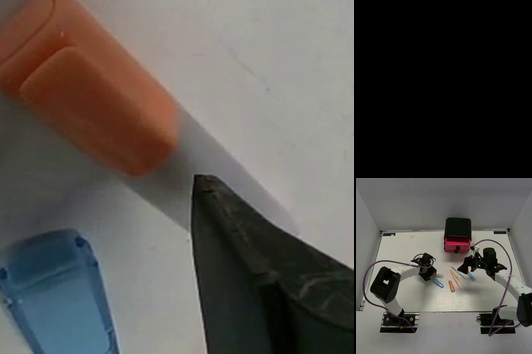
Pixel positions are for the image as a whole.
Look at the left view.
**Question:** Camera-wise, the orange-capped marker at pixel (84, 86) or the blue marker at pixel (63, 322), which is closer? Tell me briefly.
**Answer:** The orange-capped marker is closer.

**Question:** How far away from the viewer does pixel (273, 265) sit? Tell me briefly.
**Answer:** It's roughly 3.6 in from the lens.

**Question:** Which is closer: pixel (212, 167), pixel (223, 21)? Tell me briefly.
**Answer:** Pixel (223, 21), I think.

